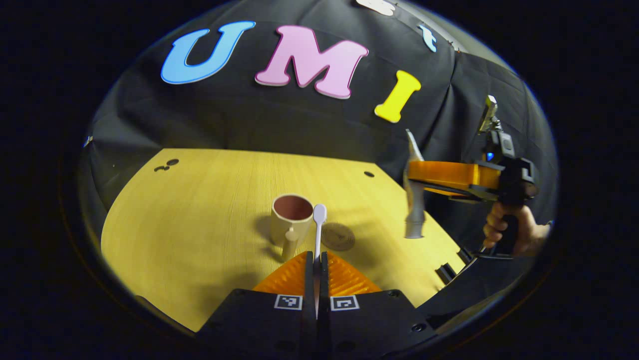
Depth of the point at (x=402, y=246) from the viewer (cm)?
Answer:
~35.6 centimetres
Compute the depth of the cup seen at (x=291, y=215) in camera coordinates. (Unit: cm)
Answer:
~32.2 centimetres
Measure how far the point at (x=328, y=157) and the point at (x=192, y=122) are from each other. (Unit: cm)
Answer:
~61.7 centimetres
How far off is the desk seen at (x=199, y=210) from whoever took this picture (cm)?
Answer:
~29.6 centimetres
What's the range from the camera to the point at (x=381, y=101) (cm)?
Answer:
~56.3 centimetres
Quick one: depth of the point at (x=328, y=157) (cm)?
Answer:
~73.0 centimetres
What's the z-distance of the point at (x=286, y=92) from the camera (cm)?
Answer:
~45.6 centimetres
